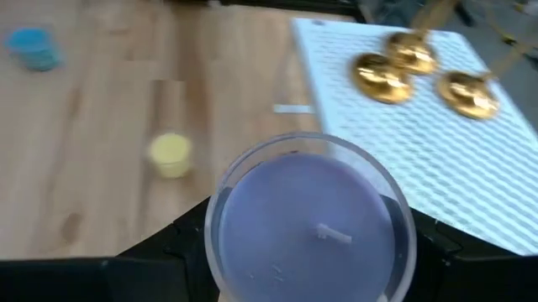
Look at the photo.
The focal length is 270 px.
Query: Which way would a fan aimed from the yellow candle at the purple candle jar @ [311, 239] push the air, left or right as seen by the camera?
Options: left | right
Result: right
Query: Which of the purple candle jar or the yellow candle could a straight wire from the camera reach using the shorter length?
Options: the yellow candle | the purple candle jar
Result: the purple candle jar
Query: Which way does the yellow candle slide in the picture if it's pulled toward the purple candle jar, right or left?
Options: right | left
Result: right
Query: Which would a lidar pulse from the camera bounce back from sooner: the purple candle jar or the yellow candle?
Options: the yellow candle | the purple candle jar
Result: the purple candle jar
